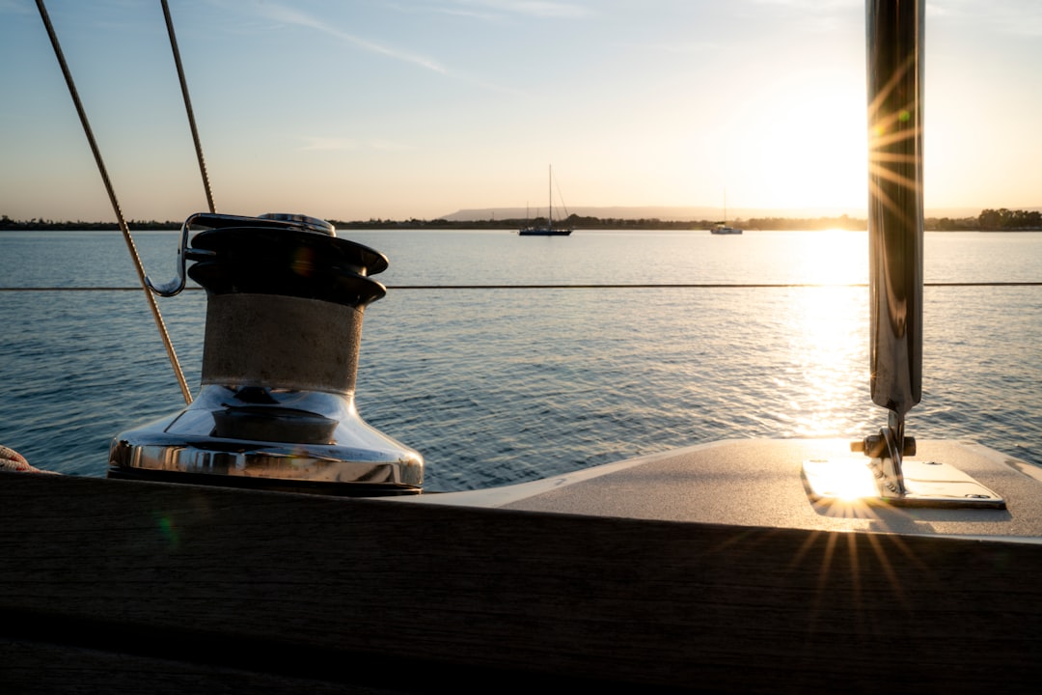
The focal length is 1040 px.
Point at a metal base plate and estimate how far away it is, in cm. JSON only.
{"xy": [916, 484], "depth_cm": 56.1}
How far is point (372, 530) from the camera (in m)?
0.319
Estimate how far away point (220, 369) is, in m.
0.400
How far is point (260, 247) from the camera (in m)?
0.394
